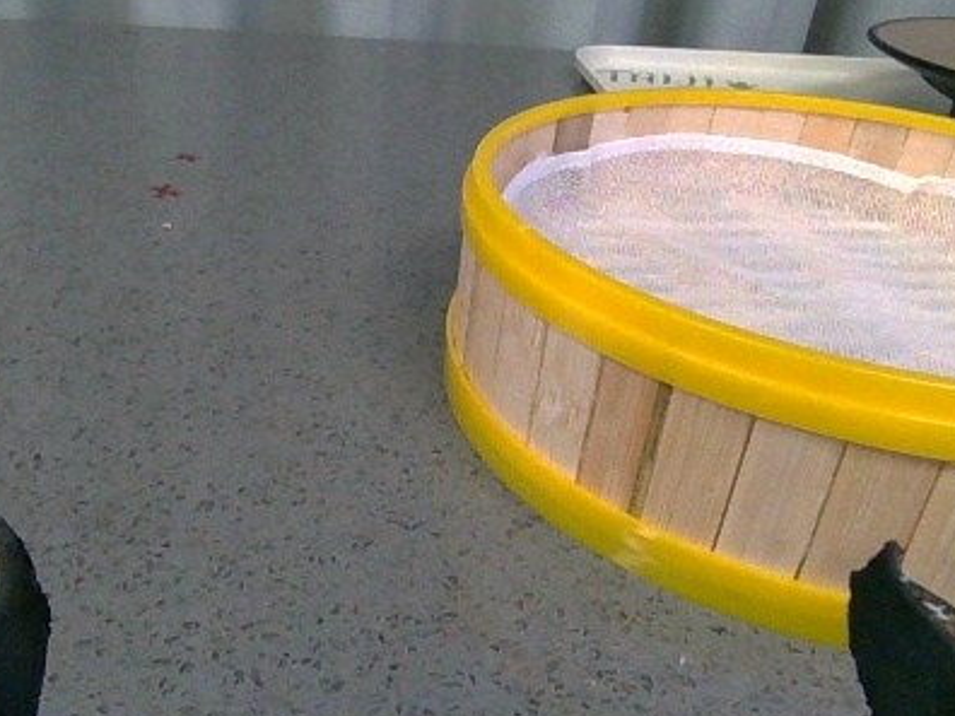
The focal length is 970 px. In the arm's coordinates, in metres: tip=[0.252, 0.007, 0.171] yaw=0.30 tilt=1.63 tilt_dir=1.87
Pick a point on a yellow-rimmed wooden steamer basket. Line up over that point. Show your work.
Yellow-rimmed wooden steamer basket: pixel (731, 461)
Spot straight below the gripper: below the image
Offset right in the image ≈ 0.072 m
Offset up in the image ≈ 0.092 m
Image right, in the arm's axes = (cos(yaw), sin(yaw)) = (cos(0.30), sin(0.30)) = (0.955, 0.296)
Image up, in the arm's axes = (-sin(yaw), cos(yaw)) = (-0.296, 0.955)
Move = offset right * image right + offset up * image up = 0.072 * (0.955, 0.296) + 0.092 * (-0.296, 0.955) = (0.042, 0.109) m
Goal = tip + move = (0.252, 0.007) + (0.042, 0.109) = (0.294, 0.116) m
Length of the move = sqrt(0.042^2 + 0.109^2) = 0.117 m
Already lined up (within 0.02 m)? 0.117 >= 0.02, so no
